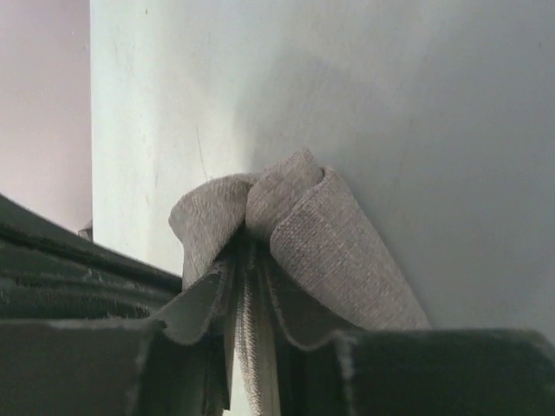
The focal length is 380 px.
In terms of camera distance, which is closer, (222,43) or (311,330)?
(311,330)

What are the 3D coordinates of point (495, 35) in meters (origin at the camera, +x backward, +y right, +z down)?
(-0.080, 0.045, -0.036)

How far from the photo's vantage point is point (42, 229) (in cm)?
10.5

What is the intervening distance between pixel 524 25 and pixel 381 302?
0.230 ft

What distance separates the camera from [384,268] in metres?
0.105

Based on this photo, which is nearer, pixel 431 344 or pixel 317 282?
pixel 431 344

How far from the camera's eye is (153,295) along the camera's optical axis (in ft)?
0.374

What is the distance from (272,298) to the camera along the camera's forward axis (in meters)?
0.092

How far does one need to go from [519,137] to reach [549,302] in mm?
35

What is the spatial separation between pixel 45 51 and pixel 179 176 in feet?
0.956

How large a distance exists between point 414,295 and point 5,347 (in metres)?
0.098

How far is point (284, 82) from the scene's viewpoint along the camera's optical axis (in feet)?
0.439

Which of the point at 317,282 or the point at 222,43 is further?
the point at 222,43

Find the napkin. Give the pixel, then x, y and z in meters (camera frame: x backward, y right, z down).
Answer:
(331,251), at (-0.107, 0.015, 0.012)

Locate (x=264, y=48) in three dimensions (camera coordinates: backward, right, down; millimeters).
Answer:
(-140, -5, -60)

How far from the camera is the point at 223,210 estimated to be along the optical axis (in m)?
0.125

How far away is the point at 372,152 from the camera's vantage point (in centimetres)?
10.9

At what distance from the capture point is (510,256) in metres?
0.085
